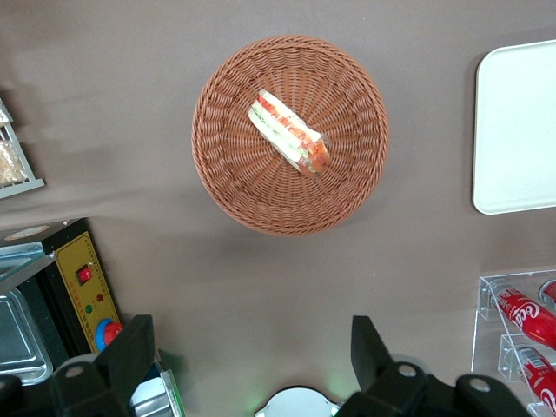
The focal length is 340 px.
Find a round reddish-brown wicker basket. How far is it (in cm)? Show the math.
Location: (226, 174)
Endpoints: (290, 36), (290, 234)
Size in the image = 234 - 36 = 198 px
True size ≈ 28.9 cm
Distance = focal length * true size / size in the image = 340 * 28.9 / 198 = 49.6 cm
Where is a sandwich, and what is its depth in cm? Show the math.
Location: (287, 130)
Endpoints: (276, 148), (301, 119)
Size in the image = sqrt((301 - 276)^2 + (148 - 119)^2) = 38 px
True size ≈ 5.0 cm
Distance = focal length * true size / size in the image = 340 * 5.0 / 38 = 44.7 cm
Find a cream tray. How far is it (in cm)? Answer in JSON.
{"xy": [517, 130], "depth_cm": 54.6}
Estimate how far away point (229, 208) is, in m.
0.532
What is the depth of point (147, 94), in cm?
53.8
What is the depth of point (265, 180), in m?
0.562
